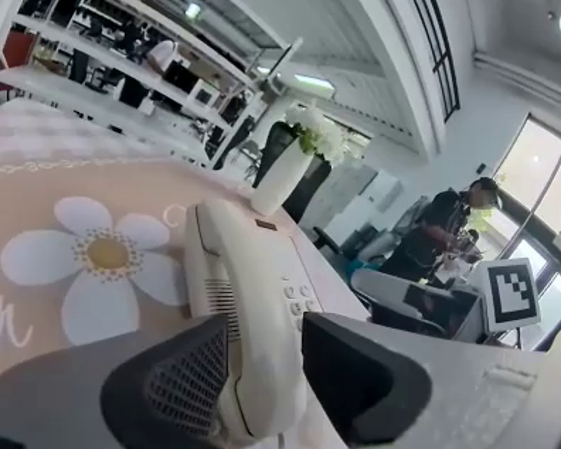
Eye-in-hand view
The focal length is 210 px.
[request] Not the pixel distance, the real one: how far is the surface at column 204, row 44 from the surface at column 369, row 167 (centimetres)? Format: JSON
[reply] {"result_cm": 337.2}
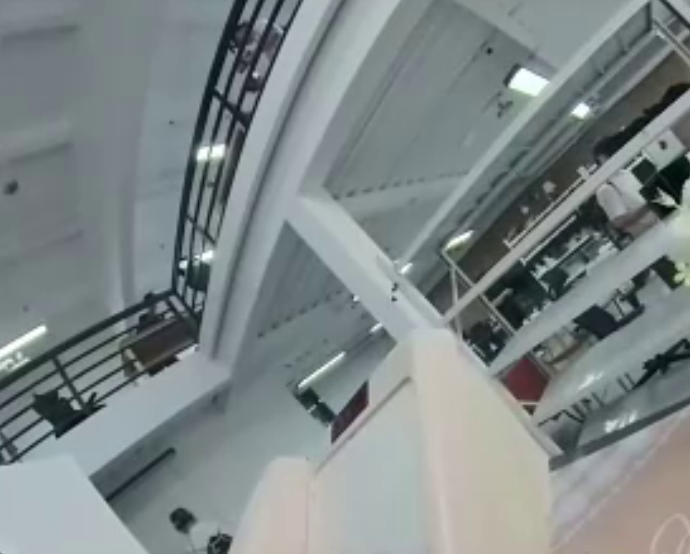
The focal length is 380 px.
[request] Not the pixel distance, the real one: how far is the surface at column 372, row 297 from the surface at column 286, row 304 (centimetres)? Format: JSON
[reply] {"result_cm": 225.1}
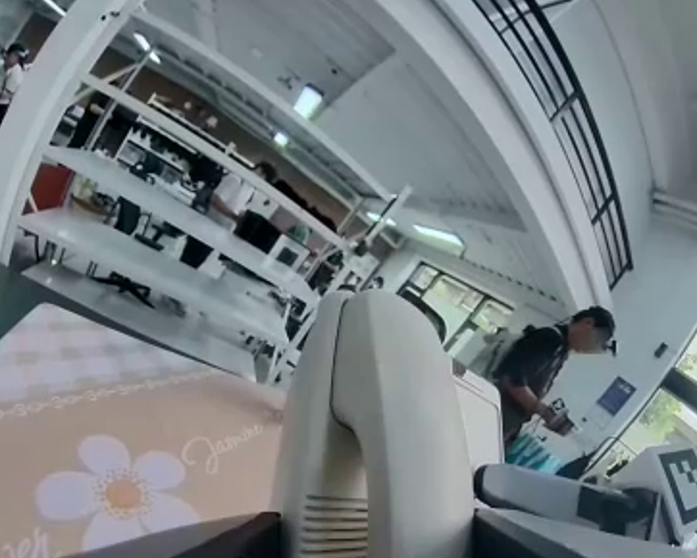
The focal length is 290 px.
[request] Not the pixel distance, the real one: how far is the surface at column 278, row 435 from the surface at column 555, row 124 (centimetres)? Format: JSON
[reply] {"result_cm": 302.0}
